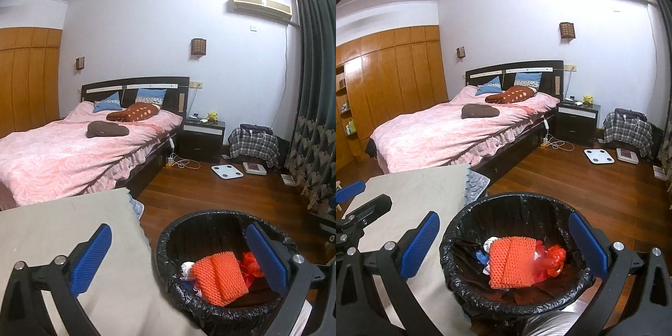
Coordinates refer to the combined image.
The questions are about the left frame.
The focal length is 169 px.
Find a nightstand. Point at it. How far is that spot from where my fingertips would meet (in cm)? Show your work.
Where the fingertips would meet: at (178, 220), depth: about 13.1 cm
Nightstand: at (201, 139), depth: about 189.6 cm
Forward = object depth - fingertip depth = 189.6 - 13.1 = 176.5 cm
Right of the fingertips: about 26.7 cm
Down from the fingertips: about -45.9 cm
Straight-line distance = sqrt(forward^2 + right^2 + down^2) = sqrt(176.5^2 + 26.7^2 + (-45.9)^2) = 184.3 cm
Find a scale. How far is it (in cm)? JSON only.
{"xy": [226, 172], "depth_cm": 180.8}
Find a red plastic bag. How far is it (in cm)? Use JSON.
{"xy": [252, 265], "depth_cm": 36.2}
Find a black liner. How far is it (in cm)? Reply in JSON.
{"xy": [168, 285], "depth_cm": 24.2}
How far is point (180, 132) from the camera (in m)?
1.939
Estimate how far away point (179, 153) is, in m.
2.059
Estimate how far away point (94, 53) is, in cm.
203.7
